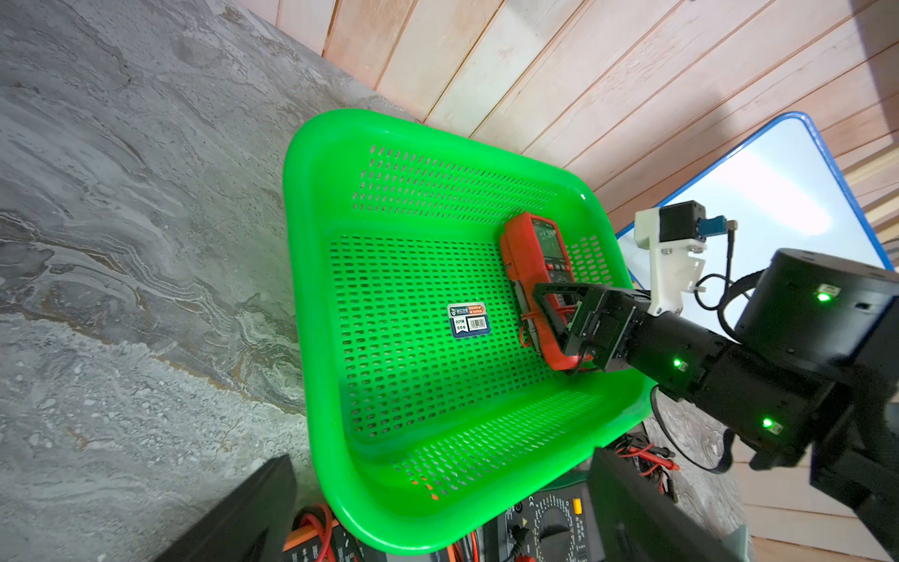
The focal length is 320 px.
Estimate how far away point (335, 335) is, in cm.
26.1
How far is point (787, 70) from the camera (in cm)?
34.3
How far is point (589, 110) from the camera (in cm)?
39.4
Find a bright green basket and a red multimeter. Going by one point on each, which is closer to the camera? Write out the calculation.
Bright green basket: at (447, 424), depth ~ 29.0 cm
Red multimeter: at (535, 256), depth ~ 34.8 cm
Comparison: 29.0 < 34.8
Closer: bright green basket
